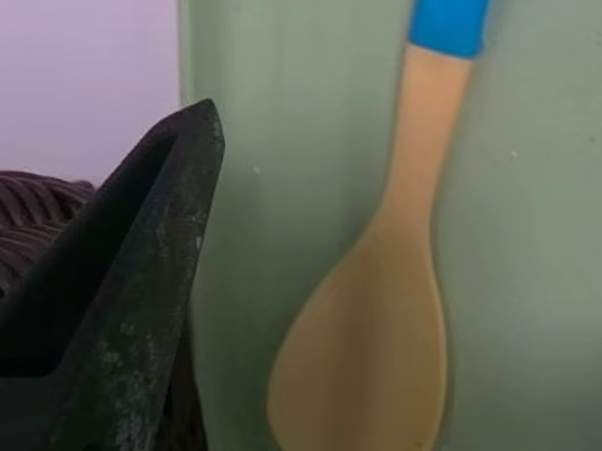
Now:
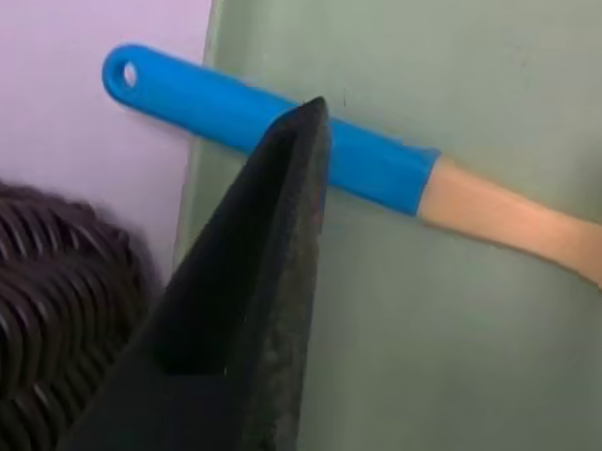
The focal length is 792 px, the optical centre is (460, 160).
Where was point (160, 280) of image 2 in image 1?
hidden
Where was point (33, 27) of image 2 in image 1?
out of view
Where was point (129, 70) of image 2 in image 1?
moved
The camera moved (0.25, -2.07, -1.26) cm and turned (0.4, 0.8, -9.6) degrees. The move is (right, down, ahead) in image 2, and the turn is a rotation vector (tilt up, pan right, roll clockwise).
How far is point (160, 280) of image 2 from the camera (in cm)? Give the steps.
In image 1: hidden, so can't triangulate
Estimated depth ≈ 20.7 cm
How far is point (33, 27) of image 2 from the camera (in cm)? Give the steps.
In image 1: out of view, so can't triangulate
Estimated depth ≈ 21.1 cm
